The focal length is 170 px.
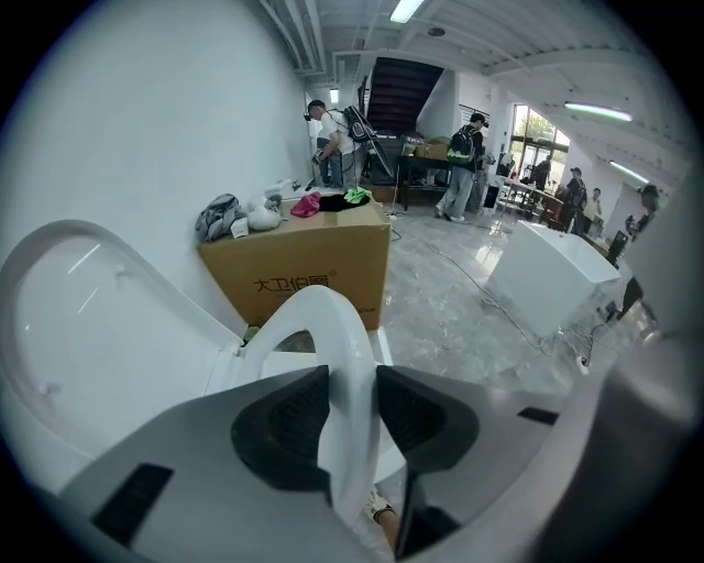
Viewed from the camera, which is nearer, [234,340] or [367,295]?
[234,340]

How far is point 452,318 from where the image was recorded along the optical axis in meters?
1.049

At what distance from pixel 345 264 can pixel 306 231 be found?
0.205m

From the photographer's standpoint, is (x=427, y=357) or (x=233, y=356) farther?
(x=427, y=357)

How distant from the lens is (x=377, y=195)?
10.036ft

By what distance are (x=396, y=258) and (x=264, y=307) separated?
1.262 meters

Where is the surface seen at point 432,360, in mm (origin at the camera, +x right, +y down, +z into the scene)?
(466, 445, 847)

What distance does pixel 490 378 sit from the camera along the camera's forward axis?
70.8cm

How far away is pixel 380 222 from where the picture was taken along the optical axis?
23.53 inches

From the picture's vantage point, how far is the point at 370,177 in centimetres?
316.2

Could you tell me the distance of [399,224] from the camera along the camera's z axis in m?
2.273

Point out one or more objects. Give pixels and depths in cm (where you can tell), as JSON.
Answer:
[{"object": "white ring", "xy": [330, 331]}, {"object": "cardboard box", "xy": [318, 268], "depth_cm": 68.1}]

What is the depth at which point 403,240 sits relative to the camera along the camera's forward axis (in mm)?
1912

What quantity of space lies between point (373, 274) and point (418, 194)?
3063 mm

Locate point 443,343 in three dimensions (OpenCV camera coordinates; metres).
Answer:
(0.570, 0.378, 0.917)

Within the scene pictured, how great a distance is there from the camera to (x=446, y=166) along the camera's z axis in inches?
92.78

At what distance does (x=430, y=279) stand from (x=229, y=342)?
4.692 feet

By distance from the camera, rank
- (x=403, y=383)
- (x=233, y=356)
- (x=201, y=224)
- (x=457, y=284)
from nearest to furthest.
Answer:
1. (x=403, y=383)
2. (x=233, y=356)
3. (x=201, y=224)
4. (x=457, y=284)
